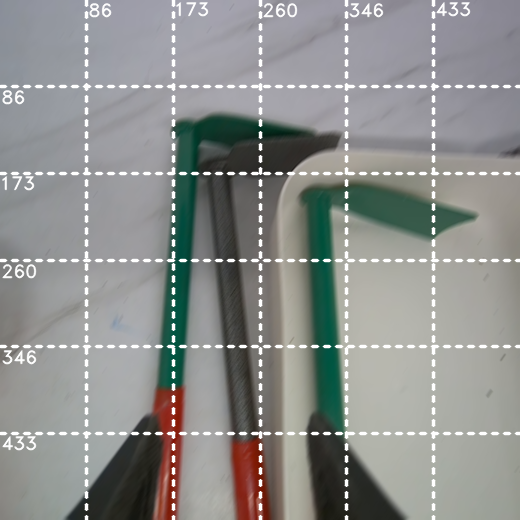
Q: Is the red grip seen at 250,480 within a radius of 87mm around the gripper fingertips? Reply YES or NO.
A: NO
